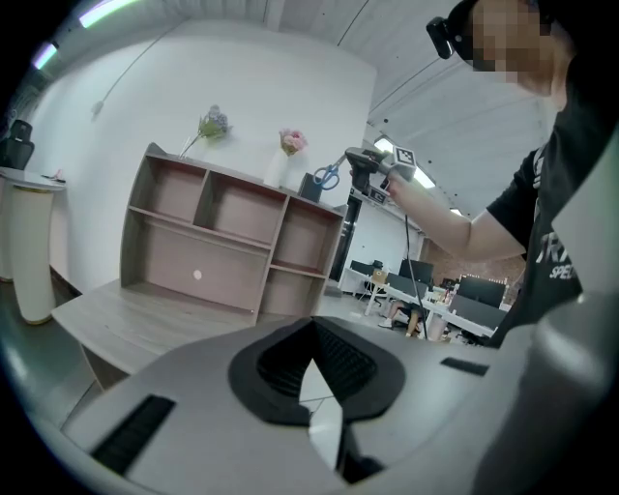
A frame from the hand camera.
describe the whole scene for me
A wrist or hand-held gripper camera looks at a wooden desk with a shelf hutch against a white wall, with flowers on top of it. On the right, a person in a black t-shirt holds another gripper device near a pair of blue-handled scissors. Behind them is an office area with desks and monitors.

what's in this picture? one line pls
A fisheye gripper view of a person in a black t-shirt using a hand-held gripper beside a wooden desk with shelves in an office.

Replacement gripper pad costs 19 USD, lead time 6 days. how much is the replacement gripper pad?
The replacement gripper pad costs 19 USD.

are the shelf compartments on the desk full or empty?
Empty

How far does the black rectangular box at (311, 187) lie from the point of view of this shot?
1.9 ft, roughly.

